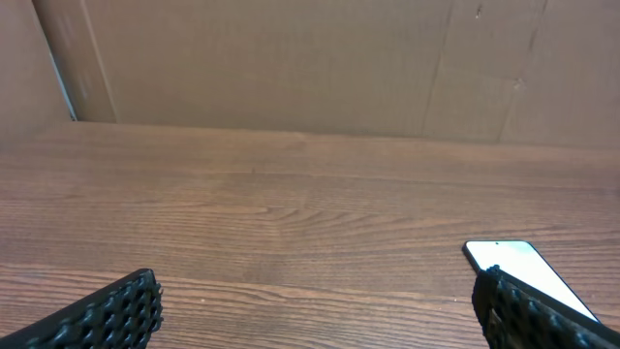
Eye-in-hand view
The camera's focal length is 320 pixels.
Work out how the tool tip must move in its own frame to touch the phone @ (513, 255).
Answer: 214 mm to the right; 148 mm down; 188 mm forward
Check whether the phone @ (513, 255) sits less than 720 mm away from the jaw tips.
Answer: yes
